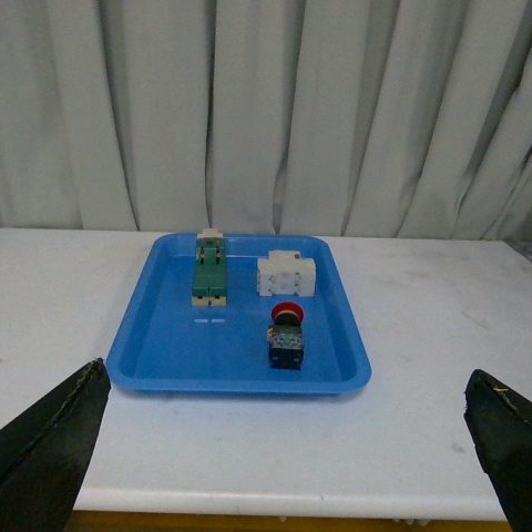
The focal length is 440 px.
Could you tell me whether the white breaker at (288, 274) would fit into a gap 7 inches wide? Yes
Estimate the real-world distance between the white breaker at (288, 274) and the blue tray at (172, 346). 7.1 inches
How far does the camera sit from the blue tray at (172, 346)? 20.0 inches
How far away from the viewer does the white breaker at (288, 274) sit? 22.9 inches
